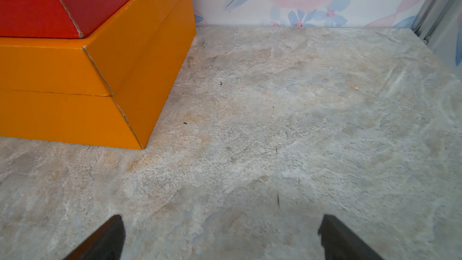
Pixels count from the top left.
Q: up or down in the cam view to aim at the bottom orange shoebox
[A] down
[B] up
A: B
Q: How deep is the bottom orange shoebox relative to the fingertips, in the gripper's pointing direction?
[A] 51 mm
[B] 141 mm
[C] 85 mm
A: C
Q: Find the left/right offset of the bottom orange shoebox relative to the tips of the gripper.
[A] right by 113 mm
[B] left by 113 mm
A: B
